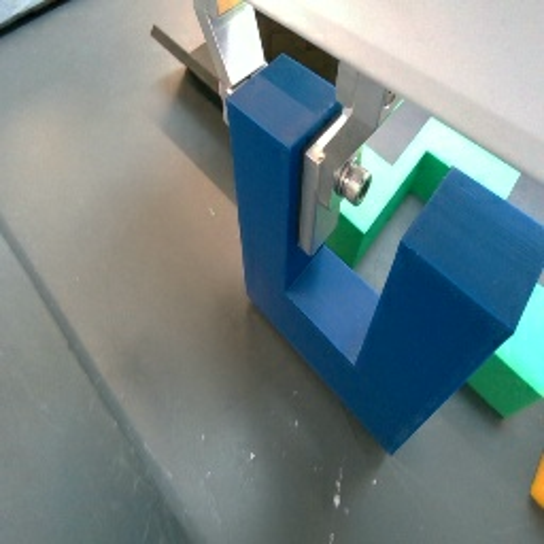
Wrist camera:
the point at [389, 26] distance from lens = 7 centimeters.
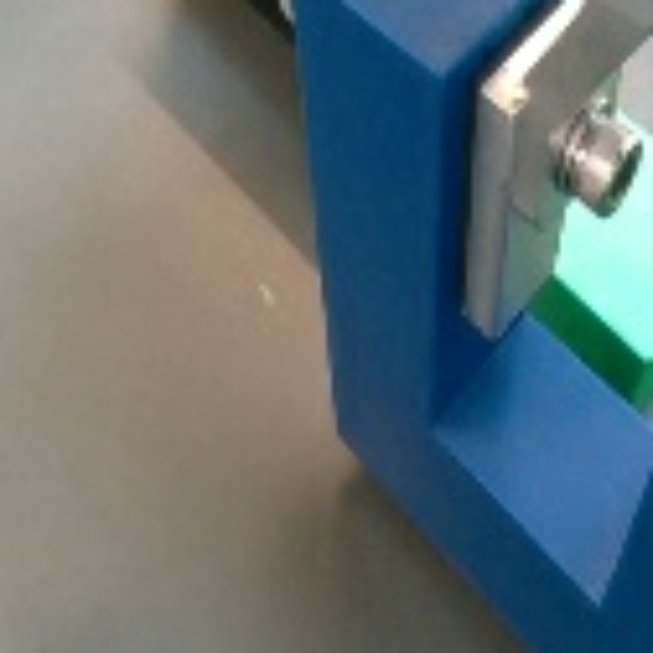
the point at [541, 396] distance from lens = 16 centimeters.
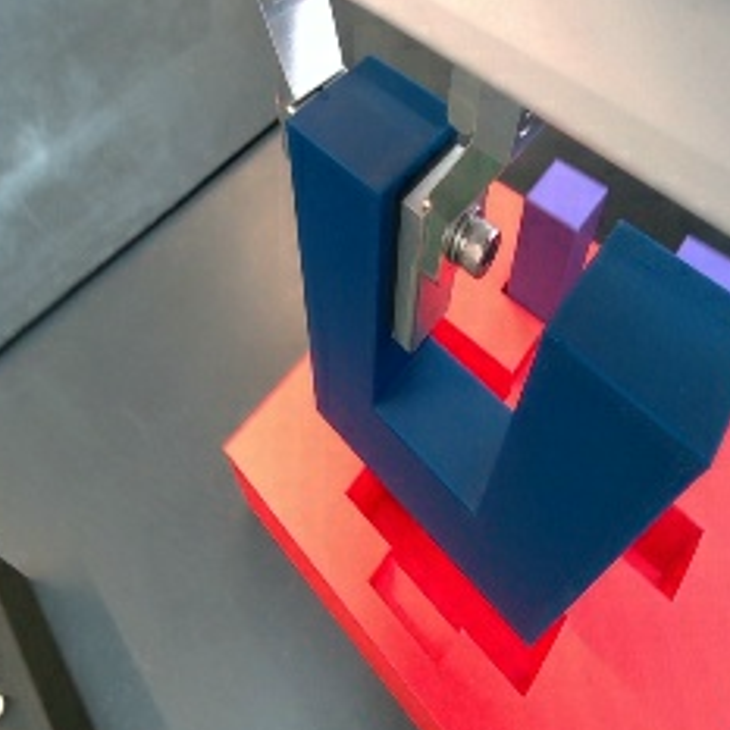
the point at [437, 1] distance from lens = 8 centimeters.
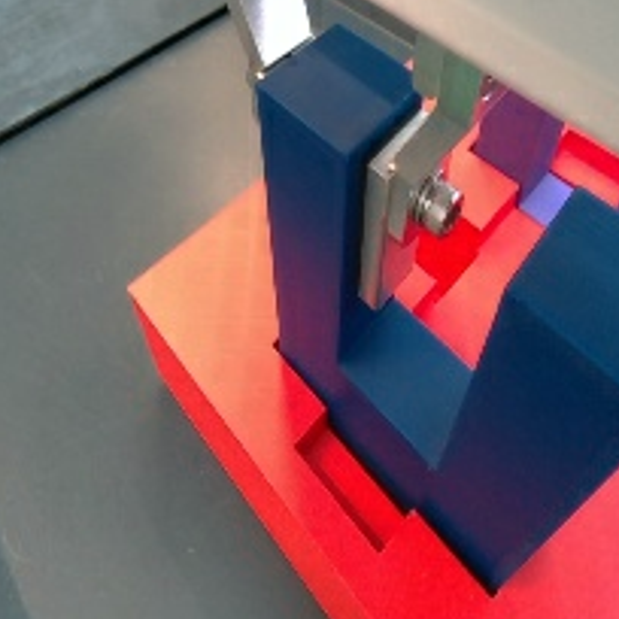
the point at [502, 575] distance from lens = 14 centimeters.
